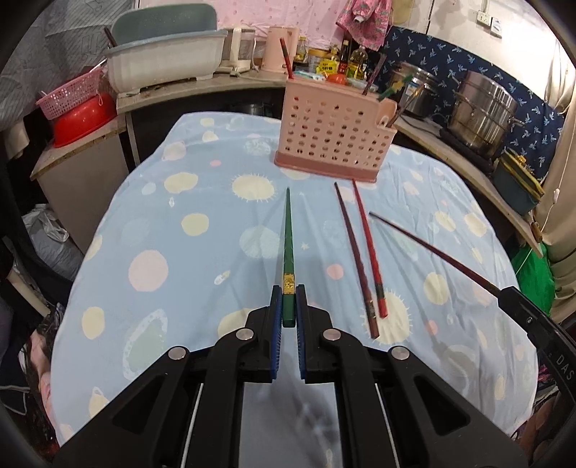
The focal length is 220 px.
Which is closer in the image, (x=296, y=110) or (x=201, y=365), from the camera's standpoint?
(x=201, y=365)

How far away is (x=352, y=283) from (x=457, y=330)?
0.16m

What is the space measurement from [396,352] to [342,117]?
1.024 ft

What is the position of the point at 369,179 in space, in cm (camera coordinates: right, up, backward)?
(14.6, 9.8, -37.2)

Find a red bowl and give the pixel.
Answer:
(77,108)

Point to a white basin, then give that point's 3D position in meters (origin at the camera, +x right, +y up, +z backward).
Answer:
[164, 63], at (-0.377, 0.516, -0.441)

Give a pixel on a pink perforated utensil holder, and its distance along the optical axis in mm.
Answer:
(333, 128), 302 mm

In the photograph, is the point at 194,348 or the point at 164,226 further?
the point at 164,226

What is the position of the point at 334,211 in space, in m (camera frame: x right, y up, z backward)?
(0.064, 0.031, -0.303)

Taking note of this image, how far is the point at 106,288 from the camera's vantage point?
16.6cm

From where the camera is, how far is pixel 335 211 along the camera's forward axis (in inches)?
11.87

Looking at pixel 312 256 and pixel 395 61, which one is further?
pixel 395 61

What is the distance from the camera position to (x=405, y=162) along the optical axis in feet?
1.50

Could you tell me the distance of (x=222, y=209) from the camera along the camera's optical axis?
0.887 feet

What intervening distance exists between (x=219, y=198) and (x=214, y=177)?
5.1 centimetres

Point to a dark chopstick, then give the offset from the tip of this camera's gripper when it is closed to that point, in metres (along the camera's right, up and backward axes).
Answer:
(358, 259), offset (0.081, 0.005, -0.117)

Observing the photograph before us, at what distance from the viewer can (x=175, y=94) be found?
46.4cm

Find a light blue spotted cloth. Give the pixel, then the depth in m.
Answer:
(180, 223), 0.242 m

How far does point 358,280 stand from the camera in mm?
231

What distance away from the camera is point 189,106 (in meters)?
0.57

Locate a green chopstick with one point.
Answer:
(288, 238)

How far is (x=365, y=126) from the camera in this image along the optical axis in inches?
11.65

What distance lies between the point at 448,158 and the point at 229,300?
2.453 feet
